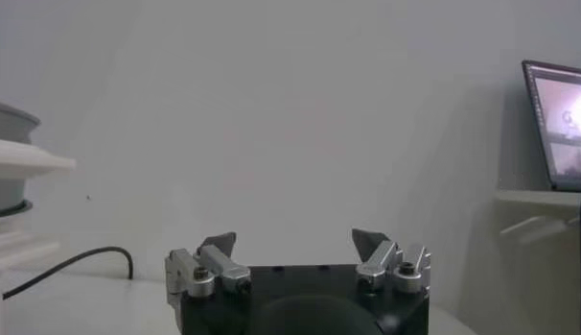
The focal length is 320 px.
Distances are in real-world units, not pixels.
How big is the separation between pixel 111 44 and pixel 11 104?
19.5cm

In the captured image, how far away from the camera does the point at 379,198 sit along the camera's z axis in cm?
58.8

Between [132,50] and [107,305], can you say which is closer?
[107,305]

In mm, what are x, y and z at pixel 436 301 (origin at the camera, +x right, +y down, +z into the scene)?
(276, 253, 593)

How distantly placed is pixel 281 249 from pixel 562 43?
2.220 ft

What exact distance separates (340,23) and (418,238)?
427 millimetres

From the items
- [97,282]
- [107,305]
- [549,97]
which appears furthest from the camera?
[549,97]

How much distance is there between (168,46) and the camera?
1.803ft

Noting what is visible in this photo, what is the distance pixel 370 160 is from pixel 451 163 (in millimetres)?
163

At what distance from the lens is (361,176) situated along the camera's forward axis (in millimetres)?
585

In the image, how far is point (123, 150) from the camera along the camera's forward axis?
0.531 metres

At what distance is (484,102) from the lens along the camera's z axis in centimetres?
62.0

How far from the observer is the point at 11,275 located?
46.9 cm

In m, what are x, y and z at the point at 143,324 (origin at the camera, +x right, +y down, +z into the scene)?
(-0.180, 0.193, 0.380)

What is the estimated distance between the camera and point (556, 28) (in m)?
0.622

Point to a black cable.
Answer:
(74, 260)

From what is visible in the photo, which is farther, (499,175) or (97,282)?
(499,175)

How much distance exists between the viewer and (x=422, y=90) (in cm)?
60.7
